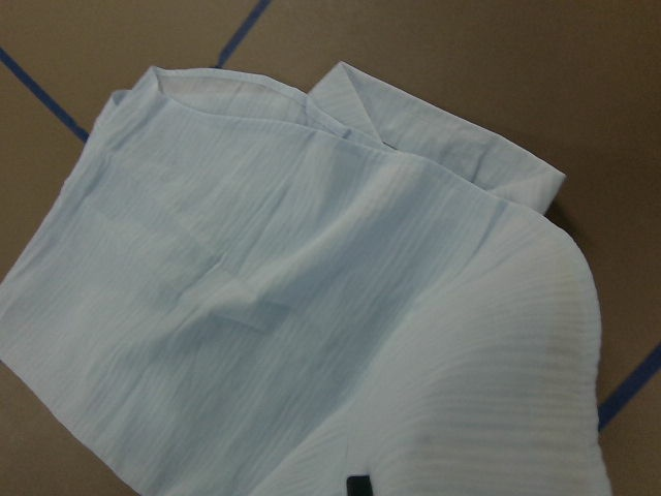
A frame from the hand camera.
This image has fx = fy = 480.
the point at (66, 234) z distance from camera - 440mm
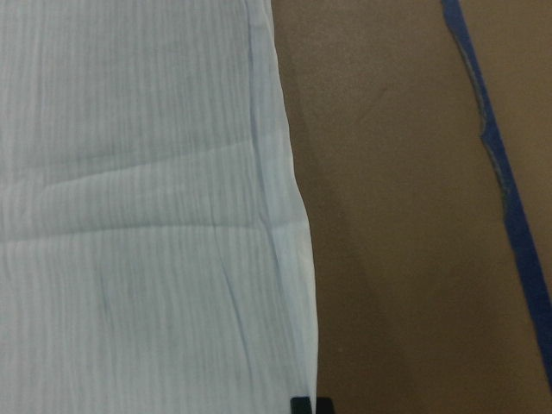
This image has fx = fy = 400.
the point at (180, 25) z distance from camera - 221mm
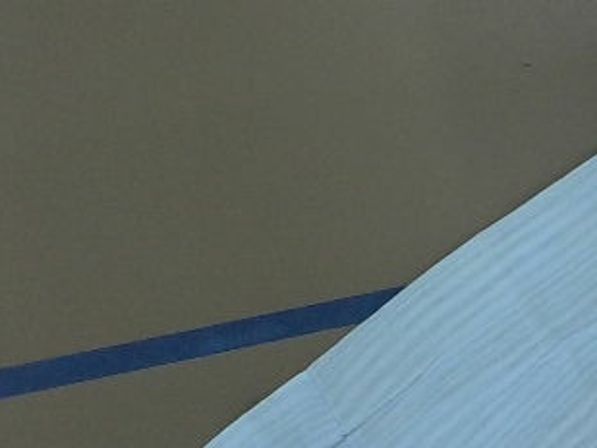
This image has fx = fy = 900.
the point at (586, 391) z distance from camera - 327mm
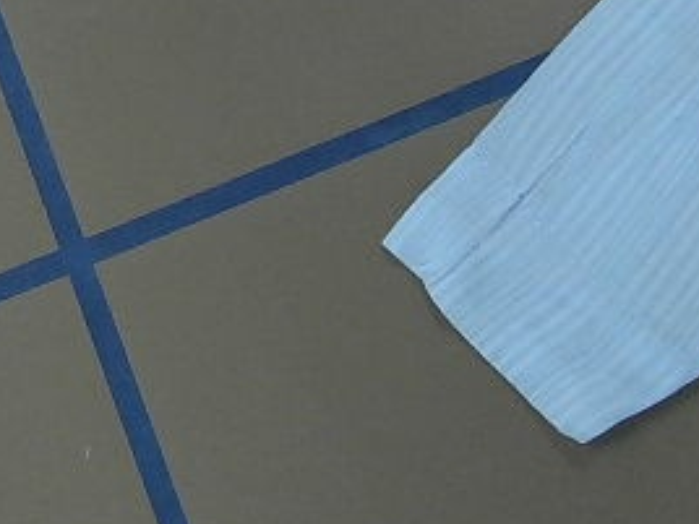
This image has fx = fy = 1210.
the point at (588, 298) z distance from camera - 437mm
